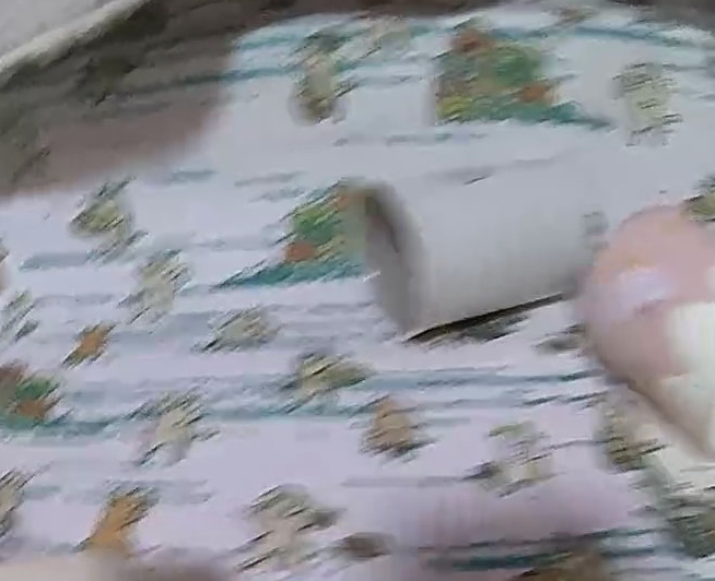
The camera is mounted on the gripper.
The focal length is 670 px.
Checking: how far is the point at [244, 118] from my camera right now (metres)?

Around 0.394 metres.

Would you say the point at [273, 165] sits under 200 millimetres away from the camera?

Nope.

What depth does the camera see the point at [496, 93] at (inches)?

Around 15.2 inches.

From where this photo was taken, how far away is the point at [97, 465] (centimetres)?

Around 27.7 centimetres.

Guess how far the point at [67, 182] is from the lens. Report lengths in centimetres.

Around 40.7 centimetres.

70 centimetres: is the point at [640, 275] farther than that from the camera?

Nope.

